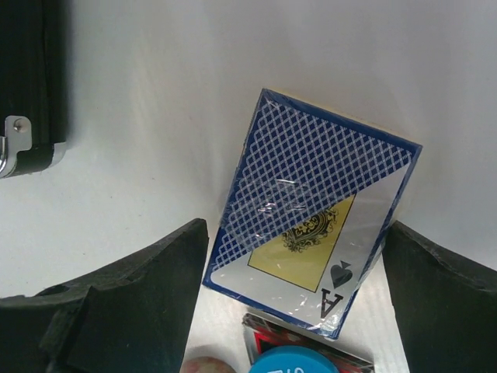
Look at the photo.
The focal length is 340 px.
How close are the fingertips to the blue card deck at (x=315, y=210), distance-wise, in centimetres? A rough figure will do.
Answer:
2
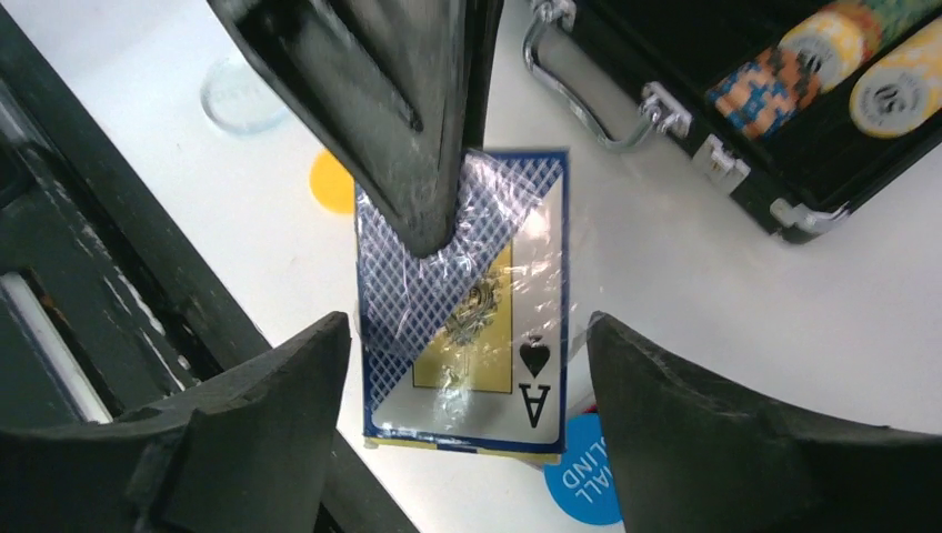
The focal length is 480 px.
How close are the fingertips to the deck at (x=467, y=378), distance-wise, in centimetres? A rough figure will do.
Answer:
2
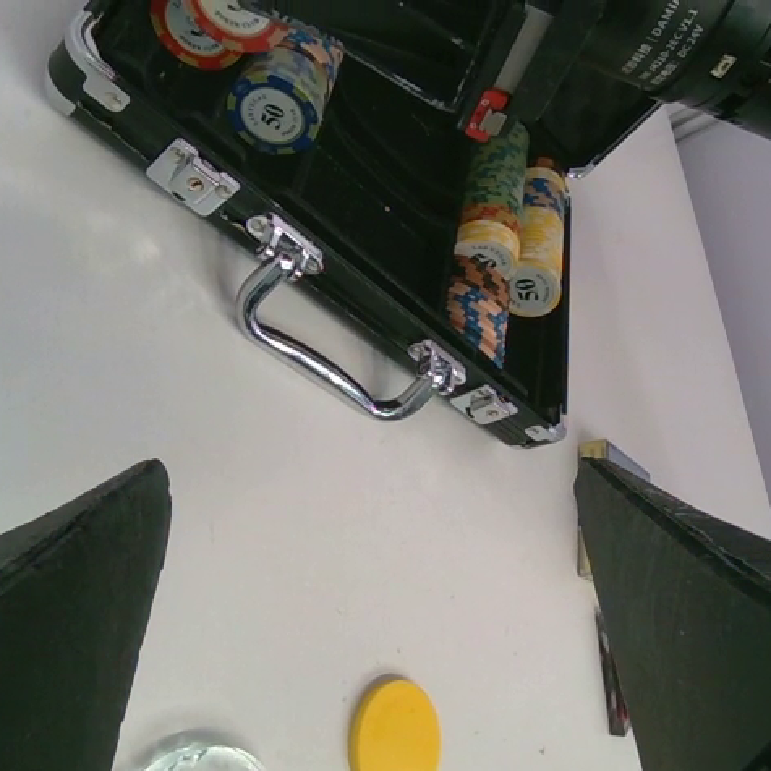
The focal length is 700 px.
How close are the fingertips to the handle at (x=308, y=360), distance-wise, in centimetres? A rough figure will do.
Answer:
16
